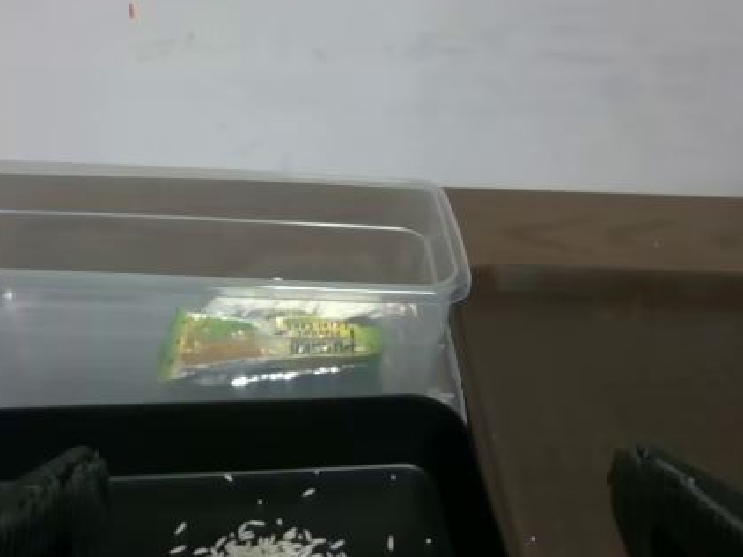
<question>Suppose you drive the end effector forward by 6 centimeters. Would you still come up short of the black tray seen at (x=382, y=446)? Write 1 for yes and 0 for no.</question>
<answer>1</answer>
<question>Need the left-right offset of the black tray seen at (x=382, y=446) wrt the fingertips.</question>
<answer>Right by 1.3 centimeters.</answer>
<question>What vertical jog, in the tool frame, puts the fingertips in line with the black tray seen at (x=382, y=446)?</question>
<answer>Down by 13.7 centimeters.</answer>
